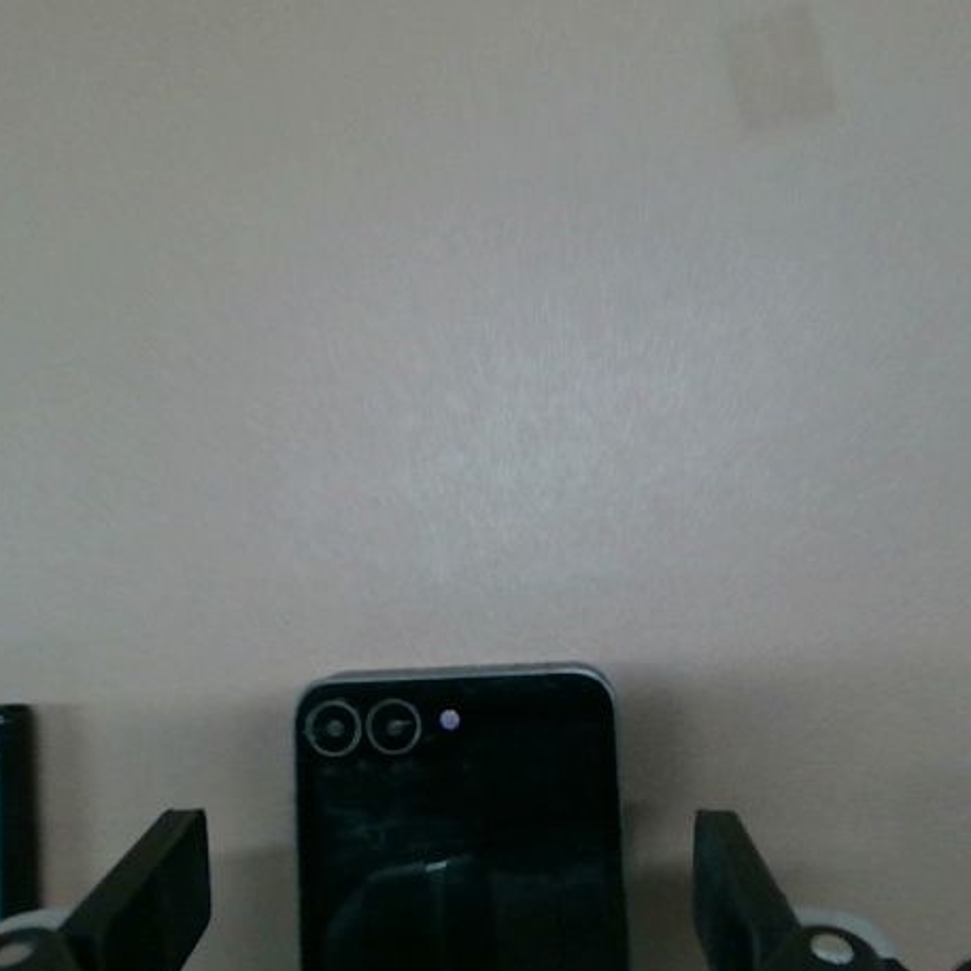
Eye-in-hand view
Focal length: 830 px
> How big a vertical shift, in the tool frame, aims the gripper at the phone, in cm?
In the gripper's frame, the phone sits relative to its pointing line, up or down, at 0.6 cm down.
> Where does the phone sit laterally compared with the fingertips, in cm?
Relative to the jaws, the side-to-side position of the phone is 0.2 cm to the right.
